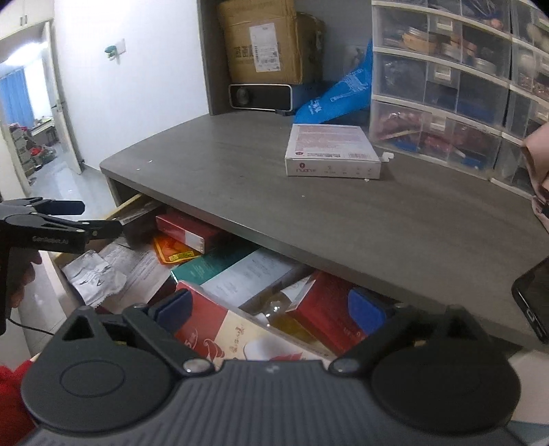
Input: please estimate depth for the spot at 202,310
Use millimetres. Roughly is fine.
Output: 204 millimetres.
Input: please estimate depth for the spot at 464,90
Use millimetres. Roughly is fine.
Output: 263 millimetres.
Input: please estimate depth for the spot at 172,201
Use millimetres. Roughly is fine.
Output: 318 millimetres.
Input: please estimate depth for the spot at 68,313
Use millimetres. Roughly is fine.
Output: 194 millimetres.
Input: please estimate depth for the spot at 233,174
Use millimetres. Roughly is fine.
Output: 346 millimetres.
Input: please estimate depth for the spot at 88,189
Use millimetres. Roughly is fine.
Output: 2090 millimetres.
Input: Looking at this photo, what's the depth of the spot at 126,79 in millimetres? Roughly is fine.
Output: 1140 millimetres.
